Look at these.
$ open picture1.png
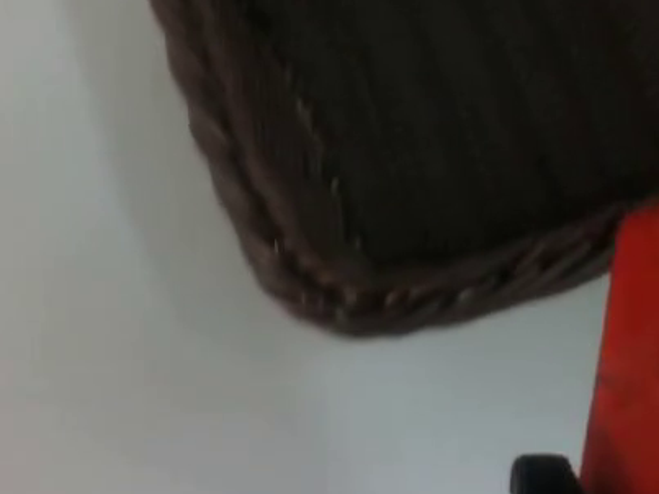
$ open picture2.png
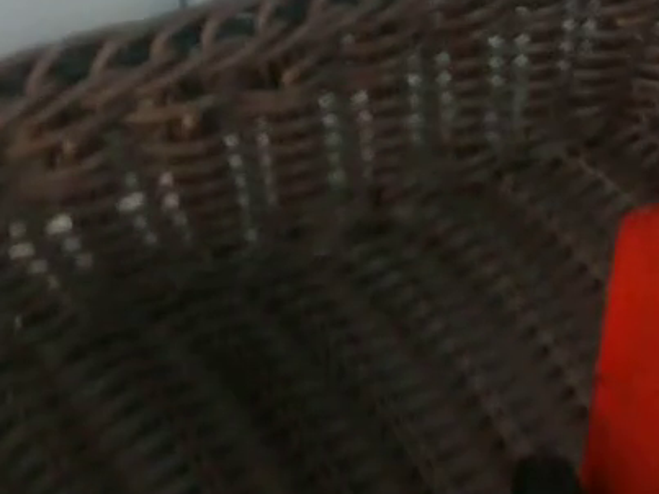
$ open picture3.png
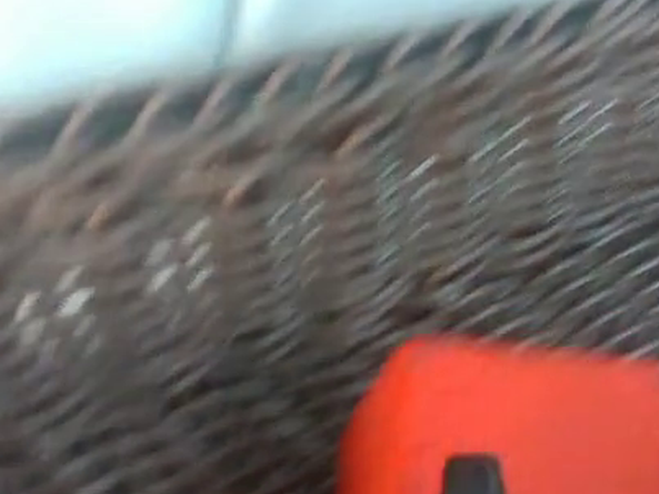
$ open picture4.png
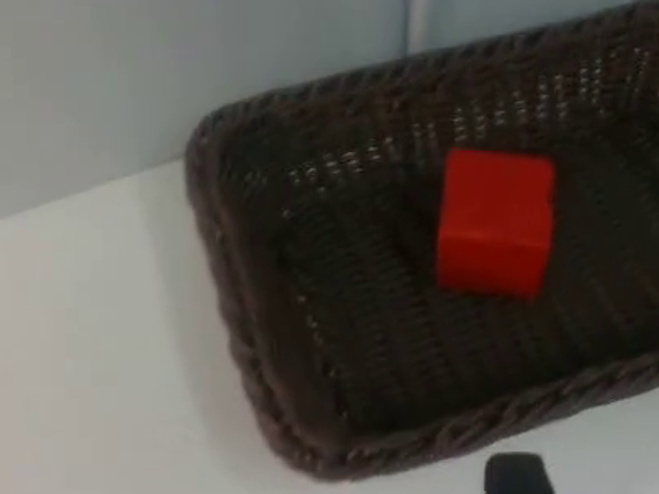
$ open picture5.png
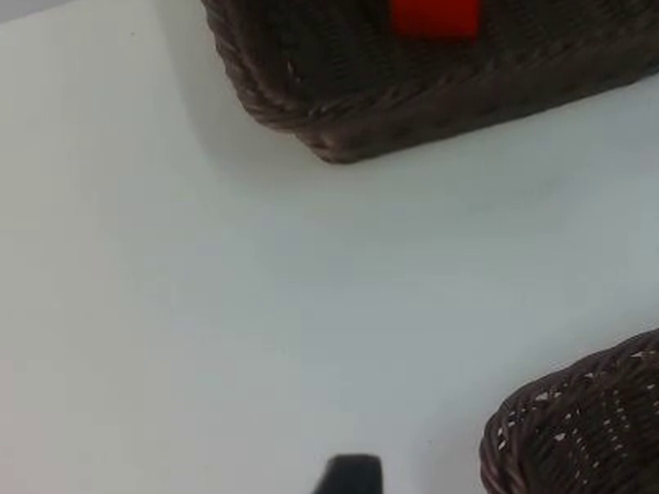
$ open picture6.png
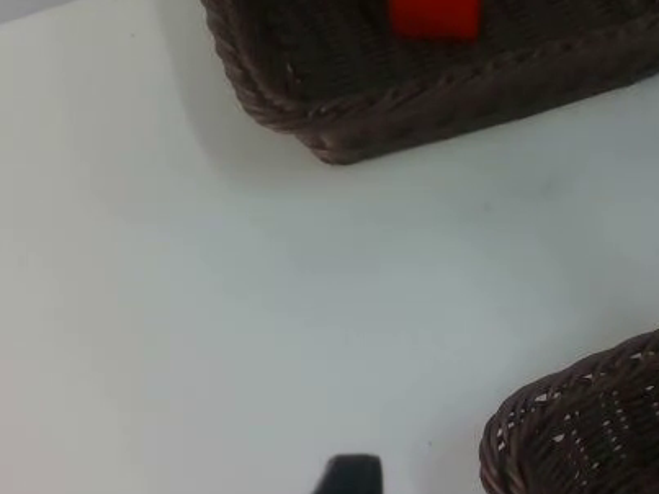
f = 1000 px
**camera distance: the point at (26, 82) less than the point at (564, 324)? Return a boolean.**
false

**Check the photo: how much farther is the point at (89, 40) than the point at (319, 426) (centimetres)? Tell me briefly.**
15.6 centimeters.

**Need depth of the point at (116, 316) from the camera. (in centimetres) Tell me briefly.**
About 51.6 centimeters.

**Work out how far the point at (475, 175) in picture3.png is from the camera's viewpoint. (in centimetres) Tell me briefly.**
21.3 centimeters or so.

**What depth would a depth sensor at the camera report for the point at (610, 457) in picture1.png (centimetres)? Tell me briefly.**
Approximately 11.3 centimeters.

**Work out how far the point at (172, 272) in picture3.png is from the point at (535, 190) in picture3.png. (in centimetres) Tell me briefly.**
approx 8.7 centimeters

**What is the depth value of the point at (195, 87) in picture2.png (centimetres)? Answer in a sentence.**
That's 20.4 centimeters.

